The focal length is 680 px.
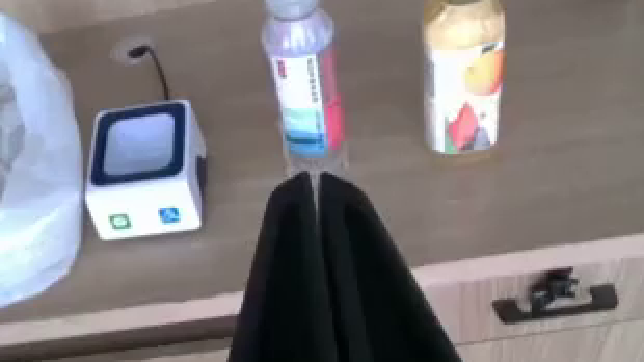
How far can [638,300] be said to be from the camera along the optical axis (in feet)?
2.159

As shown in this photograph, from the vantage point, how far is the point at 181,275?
579mm

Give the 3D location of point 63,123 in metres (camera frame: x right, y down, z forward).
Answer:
(-0.241, -0.054, 0.615)

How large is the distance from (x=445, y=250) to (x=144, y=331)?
11.47 inches

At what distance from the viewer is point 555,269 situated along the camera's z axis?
0.610 meters

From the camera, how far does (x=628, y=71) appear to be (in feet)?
2.333

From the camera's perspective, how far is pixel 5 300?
562 mm

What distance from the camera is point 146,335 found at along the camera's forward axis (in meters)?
0.631

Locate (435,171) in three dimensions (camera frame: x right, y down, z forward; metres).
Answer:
(0.104, -0.008, 0.641)

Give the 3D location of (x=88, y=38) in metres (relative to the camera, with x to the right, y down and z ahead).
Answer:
(-0.301, -0.183, 0.860)

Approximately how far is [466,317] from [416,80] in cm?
25.4

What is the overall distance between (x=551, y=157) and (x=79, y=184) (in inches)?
16.72

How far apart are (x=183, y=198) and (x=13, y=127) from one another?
0.274m

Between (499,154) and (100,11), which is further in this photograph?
(100,11)

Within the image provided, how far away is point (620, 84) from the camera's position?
2.298 feet

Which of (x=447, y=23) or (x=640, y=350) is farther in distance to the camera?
(x=640, y=350)

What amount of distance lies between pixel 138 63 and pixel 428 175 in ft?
1.281

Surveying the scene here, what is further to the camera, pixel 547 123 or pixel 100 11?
pixel 100 11

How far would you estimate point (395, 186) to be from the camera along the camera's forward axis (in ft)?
2.076

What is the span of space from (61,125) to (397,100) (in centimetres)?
33.7

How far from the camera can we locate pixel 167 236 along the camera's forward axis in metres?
0.612
